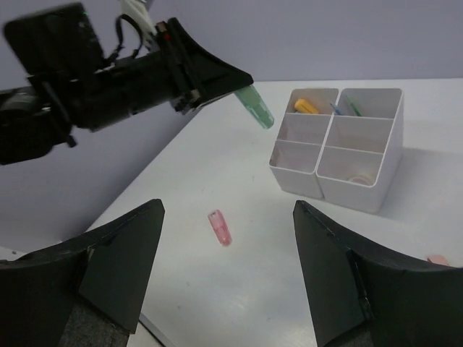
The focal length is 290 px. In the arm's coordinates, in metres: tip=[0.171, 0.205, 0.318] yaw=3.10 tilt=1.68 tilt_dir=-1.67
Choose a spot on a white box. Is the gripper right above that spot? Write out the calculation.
White box: pixel (356, 165)
Going straight down, the gripper lands: below the image
Error right in the image ≈ 0.096 m
Error up in the image ≈ 0.241 m
Image right, in the arm's axes = (cos(yaw), sin(yaw)) = (cos(3.10), sin(3.10)) = (-0.999, 0.042)
Image up, in the arm's axes = (-sin(yaw), cos(yaw)) = (-0.042, -0.999)
Move = error right × image right + error up × image up = 0.096 × (-0.999, 0.042) + 0.241 × (-0.042, -0.999) = (-0.106, -0.237) m
Target = tip + move = (0.171, 0.205) + (-0.106, -0.237) = (0.065, -0.032) m
Distance to move = √((-0.106)² + (-0.237)²) = 0.260 m
Lined up (within 0.02 m)? 0.260 ≥ 0.02, so no
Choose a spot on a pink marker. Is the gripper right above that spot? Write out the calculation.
Pink marker: pixel (215, 217)
Going straight down, the gripper lands: below the image
Error right in the image ≈ -0.178 m
Error up in the image ≈ 0.255 m
Image right, in the arm's axes = (cos(yaw), sin(yaw)) = (cos(3.10), sin(3.10)) = (-0.999, 0.042)
Image up, in the arm's axes = (-sin(yaw), cos(yaw)) = (-0.042, -0.999)
Move = error right × image right + error up × image up = -0.178 × (-0.999, 0.042) + 0.255 × (-0.042, -0.999) = (0.167, -0.262) m
Target = tip + move = (0.171, 0.205) + (0.167, -0.262) = (0.338, -0.057) m
Distance to move = √(0.167² + (-0.262)²) = 0.311 m
Lined up (within 0.02 m)? 0.311 ≥ 0.02, so no
